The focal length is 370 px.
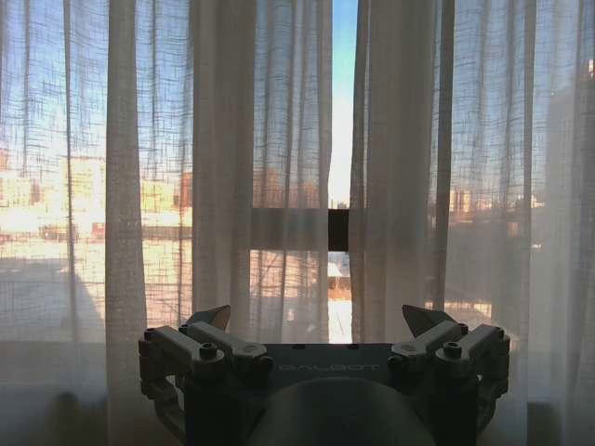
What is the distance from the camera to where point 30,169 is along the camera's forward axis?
247.9 centimetres

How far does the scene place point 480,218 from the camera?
318.9 cm

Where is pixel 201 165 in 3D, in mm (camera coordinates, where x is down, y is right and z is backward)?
(-528, -831, -3120)

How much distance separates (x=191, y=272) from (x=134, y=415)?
1349 millimetres

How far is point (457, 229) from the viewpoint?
3172 millimetres

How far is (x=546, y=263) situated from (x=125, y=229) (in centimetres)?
371.4

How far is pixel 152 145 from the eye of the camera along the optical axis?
3.117 meters

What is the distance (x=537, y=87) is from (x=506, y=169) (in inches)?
30.63

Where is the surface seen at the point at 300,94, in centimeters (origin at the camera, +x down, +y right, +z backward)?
(-115.1, 1.5, -315.2)

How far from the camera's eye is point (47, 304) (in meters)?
3.357

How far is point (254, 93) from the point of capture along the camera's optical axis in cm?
317.4

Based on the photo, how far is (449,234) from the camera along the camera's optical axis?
10.412 feet

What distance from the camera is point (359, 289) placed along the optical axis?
3.173 meters

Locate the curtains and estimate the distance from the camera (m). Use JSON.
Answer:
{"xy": [224, 157], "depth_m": 3.114}

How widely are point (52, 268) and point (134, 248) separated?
848 mm
